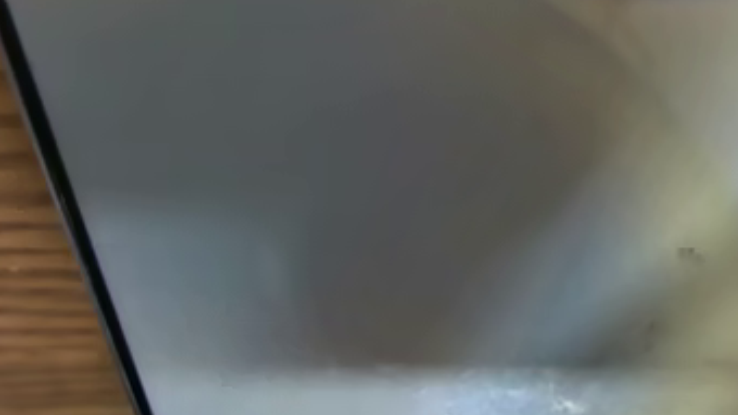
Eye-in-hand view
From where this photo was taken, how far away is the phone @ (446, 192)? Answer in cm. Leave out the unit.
6.9
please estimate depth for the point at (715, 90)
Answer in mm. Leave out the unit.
61
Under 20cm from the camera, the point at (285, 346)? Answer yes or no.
yes
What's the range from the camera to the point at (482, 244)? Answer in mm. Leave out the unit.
71
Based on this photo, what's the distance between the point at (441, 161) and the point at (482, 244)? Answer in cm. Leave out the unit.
1.0
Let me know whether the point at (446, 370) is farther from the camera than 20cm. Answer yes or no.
no
